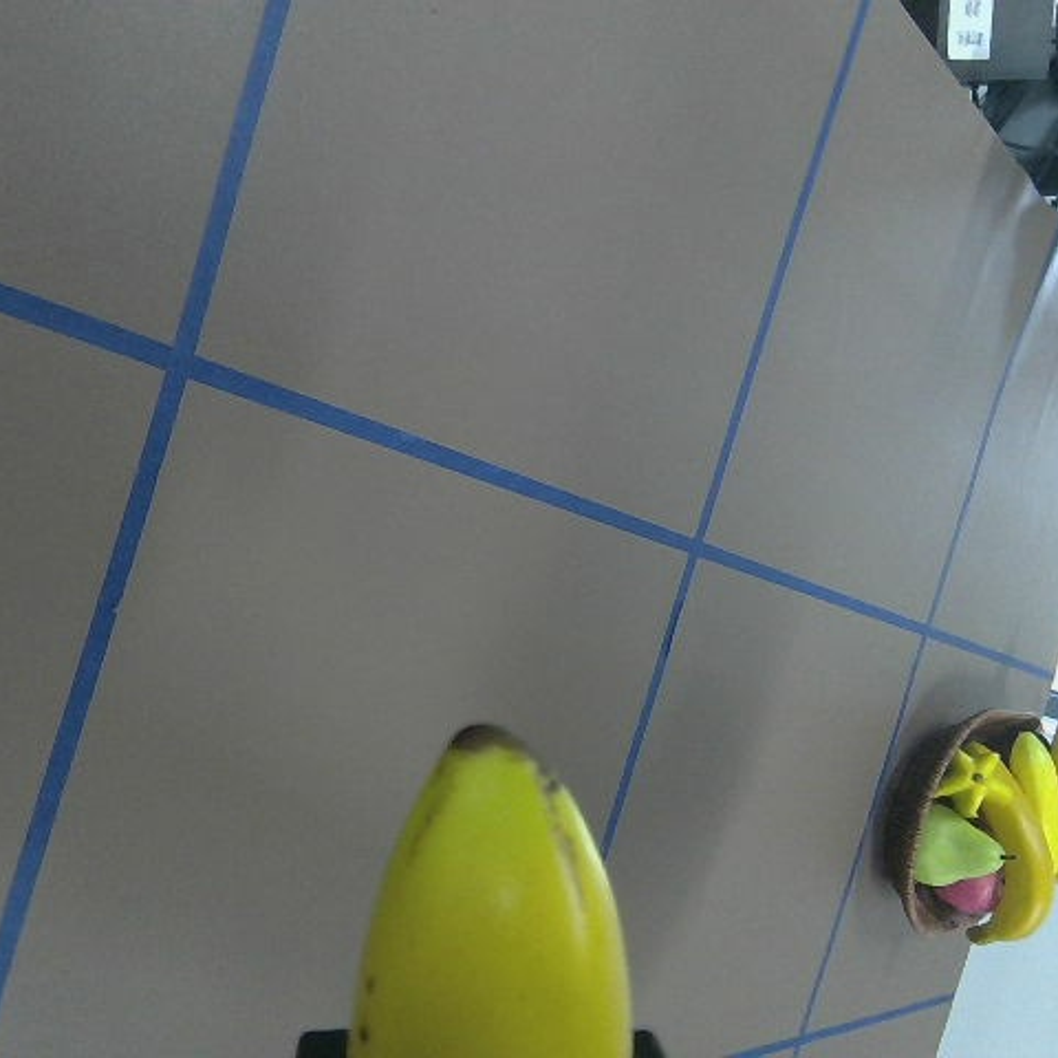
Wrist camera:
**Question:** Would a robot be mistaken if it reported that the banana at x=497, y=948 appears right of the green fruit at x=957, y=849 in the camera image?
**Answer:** yes

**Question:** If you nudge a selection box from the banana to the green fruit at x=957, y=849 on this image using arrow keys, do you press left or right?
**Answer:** right

